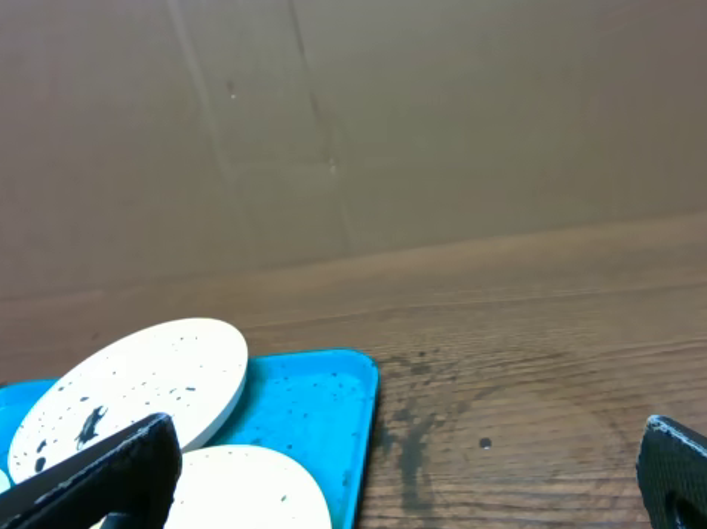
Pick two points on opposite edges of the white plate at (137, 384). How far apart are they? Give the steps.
True span: about 18.9 cm
Opposite edges: (27, 414), (246, 372)
Apparent span = sqrt((246 - 27)^2 + (414 - 372)^2) = 223 px
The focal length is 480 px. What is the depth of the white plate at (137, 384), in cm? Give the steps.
Depth = focal length * true span / apparent span = 480 * 18.9 / 223 = 40.7 cm
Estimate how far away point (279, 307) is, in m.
0.557
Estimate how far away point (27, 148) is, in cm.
63.7
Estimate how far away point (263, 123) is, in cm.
59.1
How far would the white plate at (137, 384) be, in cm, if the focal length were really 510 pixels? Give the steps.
Depth = focal length * true span / apparent span = 510 * 18.9 / 223 = 43.2 cm
